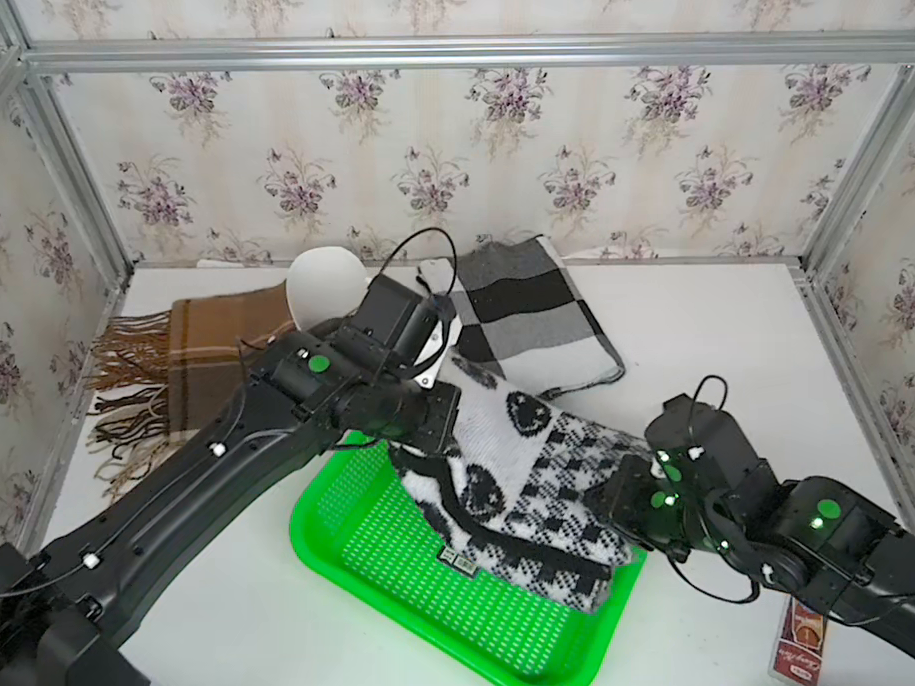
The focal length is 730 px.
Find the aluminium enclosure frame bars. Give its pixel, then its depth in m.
(35, 57), 0.955 m
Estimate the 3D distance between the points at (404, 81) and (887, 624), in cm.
84.8
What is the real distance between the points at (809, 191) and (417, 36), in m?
0.68
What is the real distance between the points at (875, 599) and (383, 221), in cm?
90.7
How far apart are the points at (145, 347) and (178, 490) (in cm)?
71.8
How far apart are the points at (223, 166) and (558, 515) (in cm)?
75.2
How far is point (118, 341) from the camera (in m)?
1.13
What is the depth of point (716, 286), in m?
1.22
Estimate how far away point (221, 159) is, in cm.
111.7
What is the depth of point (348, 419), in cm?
53.9
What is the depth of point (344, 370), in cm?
53.4
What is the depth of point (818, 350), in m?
1.14
